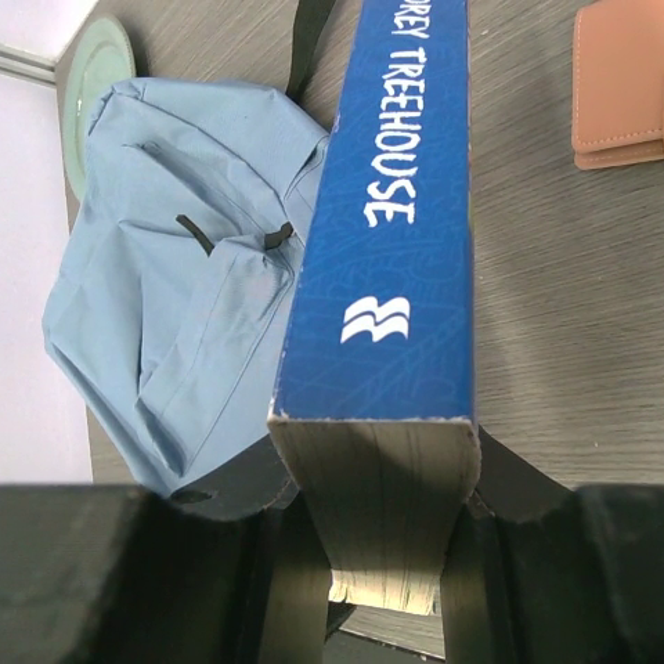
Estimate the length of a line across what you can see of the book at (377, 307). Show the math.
Real size ≈ 2.4 cm
Edge pixels: (292, 309), (472, 305)
Size in the image = √((472 - 292)² + (309 - 305)²) = 180 px
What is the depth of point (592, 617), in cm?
3.6
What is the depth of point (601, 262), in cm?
26.8
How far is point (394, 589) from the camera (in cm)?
11.2
